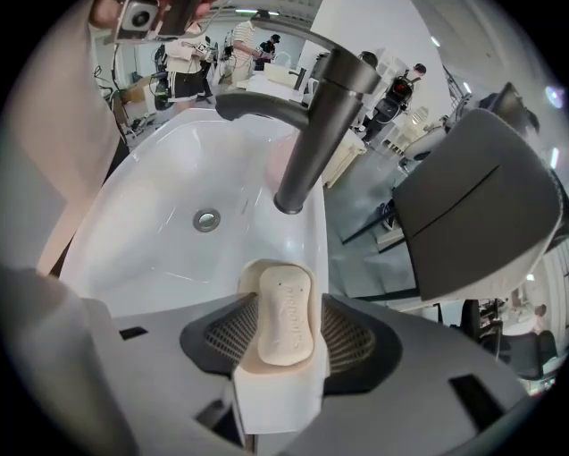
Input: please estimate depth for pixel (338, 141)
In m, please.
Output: I'd estimate 0.114 metres.
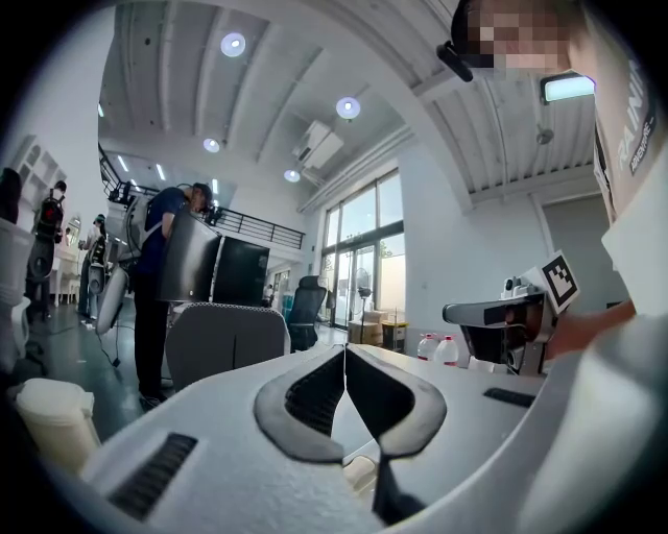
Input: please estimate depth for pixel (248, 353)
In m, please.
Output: I'd estimate 0.410 metres.
